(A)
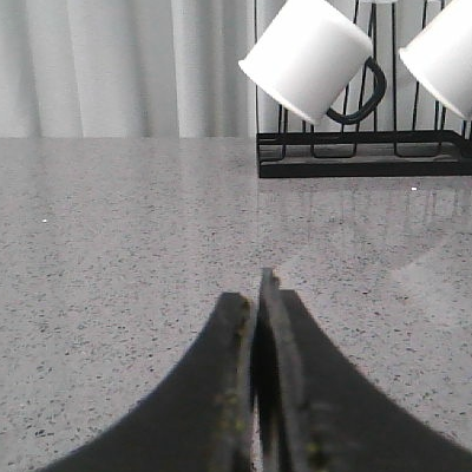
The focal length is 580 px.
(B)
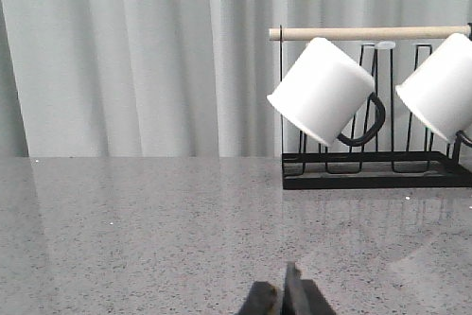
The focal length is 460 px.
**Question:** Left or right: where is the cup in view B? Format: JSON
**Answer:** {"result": "right"}

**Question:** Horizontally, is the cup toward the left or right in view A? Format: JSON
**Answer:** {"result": "right"}

